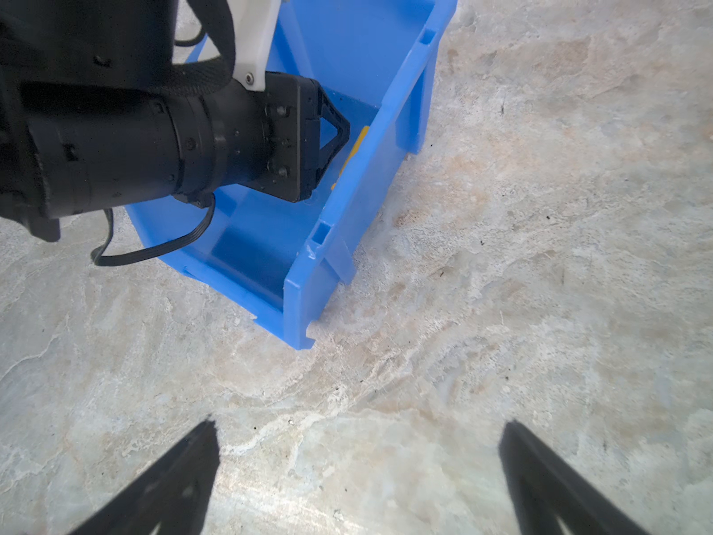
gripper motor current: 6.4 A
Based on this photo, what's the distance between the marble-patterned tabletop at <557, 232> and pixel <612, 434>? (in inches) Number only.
5.9
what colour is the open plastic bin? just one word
blue
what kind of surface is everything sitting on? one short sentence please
it's a mottled, stone-like surface in beige and grey.
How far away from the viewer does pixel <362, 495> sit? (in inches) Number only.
9.2
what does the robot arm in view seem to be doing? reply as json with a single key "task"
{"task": "reaching into a bin to pick up or place an item"}
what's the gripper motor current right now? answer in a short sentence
the gripper motor current is 6.4 A.
